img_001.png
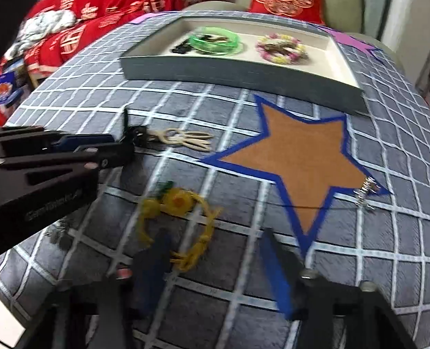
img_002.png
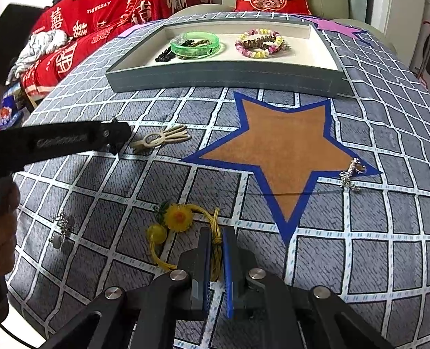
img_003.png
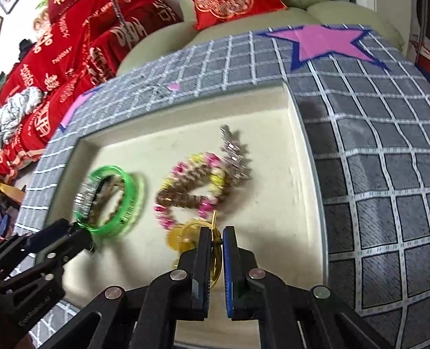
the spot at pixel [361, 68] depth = 8.1 in
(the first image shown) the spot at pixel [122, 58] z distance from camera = 8.4 in
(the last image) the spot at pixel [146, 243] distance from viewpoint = 6.7 in
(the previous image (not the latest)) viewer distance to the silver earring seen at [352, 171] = 5.5 in
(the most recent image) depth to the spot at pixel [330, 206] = 5.5 in
